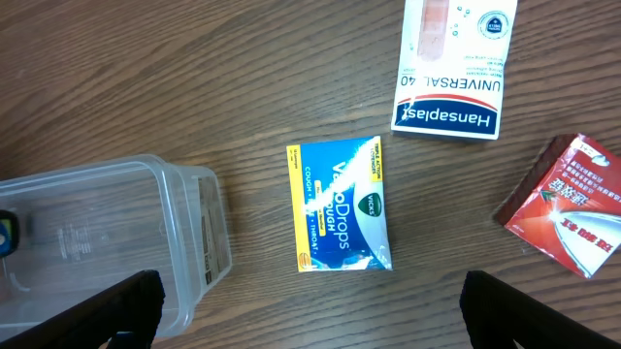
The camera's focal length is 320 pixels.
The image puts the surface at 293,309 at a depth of 31.0 cm.
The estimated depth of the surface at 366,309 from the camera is 29.6 cm.
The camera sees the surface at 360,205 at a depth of 26.1 cm.
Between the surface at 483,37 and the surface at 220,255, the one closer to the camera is the surface at 483,37.
